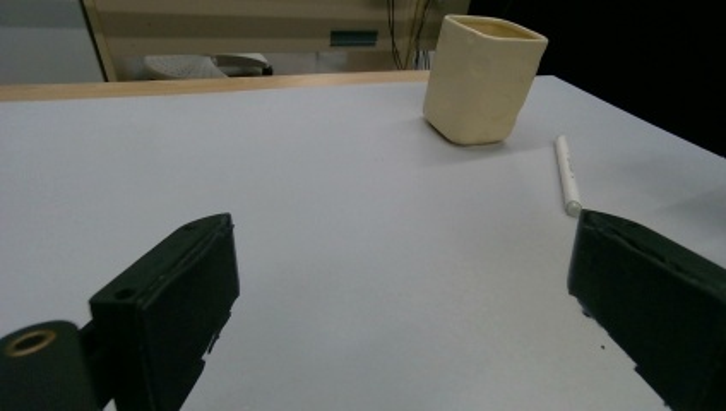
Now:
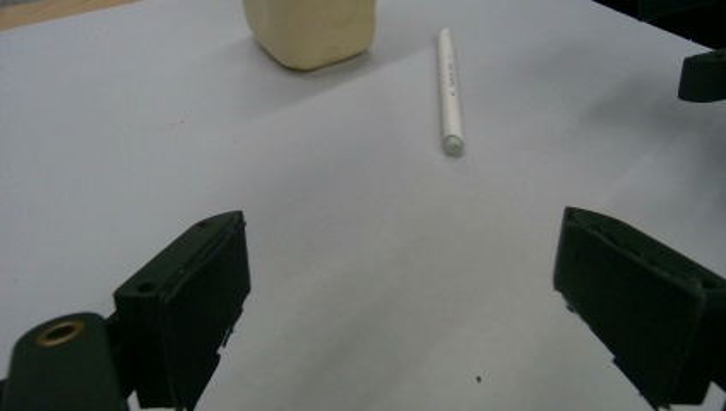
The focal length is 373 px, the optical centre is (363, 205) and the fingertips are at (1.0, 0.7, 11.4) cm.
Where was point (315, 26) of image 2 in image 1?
[480, 116]
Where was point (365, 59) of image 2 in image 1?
[501, 145]
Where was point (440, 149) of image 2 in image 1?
[562, 210]
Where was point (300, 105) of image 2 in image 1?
[458, 165]
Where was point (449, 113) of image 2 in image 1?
[570, 188]
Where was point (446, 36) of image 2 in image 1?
[563, 141]
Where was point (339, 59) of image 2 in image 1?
[485, 142]
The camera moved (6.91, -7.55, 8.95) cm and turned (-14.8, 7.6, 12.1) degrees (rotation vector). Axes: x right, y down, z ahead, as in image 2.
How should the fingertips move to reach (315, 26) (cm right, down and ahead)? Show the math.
Same point in image 1: (480, 116)
Lens distortion: small
With the camera's turn undone = (480, 116) rotated by (14.8, -7.6, -12.1) degrees = (404, -10)
Shift in x = 404 − 315 = 89 px
Pixels from centre = 404 − 363 = 41 px
Depth = (focal length × move right − pixels from centre × move ahead) / shift = (373 × 6.91 − 41 × 8.95) / 89 = (2577.43 − 366.95) / 89 = 2210.48 / 89 = 24.8 cm
Right of the camera = (x − centre x) × depth / focal length = (315 − 363) × 24.8 / 373 = -3.2 cm
Down from the camera = (y − centre y) × depth / focal length = (26 − 205) × 24.8 / 373 = -11.9 cm
Offset = (right, down, depth) − fingertips = (-3.2, -11.9, 24.8) − (1.0, 0.7, 11.4) = (-4.2, -12.6, 13.4) cm
Between the fingers? no
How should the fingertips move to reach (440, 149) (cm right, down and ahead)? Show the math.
Same point in image 1: (562, 210)
Lens distortion: small
With the camera's turn undone = (562, 210) rotated by (14.8, -7.6, -12.1) degrees = (496, 78)
Shift in y = 78 − 149 = -71 px
Pixels from centre = 78 − 205 = -127 px
Depth = (focal length × move down − pixels from centre × move ahead) / shift = (373 × (-7.55) − (-127) × 8.95) / (-71) = (-2816.15 − (-1136.65)) / (-71) = -1679.5 / (-71) = 23.7 cm
Right of the camera = (x − centre x) × depth / focal length = (440 − 363) × 23.7 / 373 = 4.9 cm
Down from the camera = (y − centre y) × depth / focal length = (149 − 205) × 23.7 / 373 = -3.6 cm
Offset = (right, down, depth) − fingertips = (4.9, -3.6, 23.7) − (1.0, 0.7, 11.4) = (3.9, -4.3, 12.3) cm
Between the fingers? no
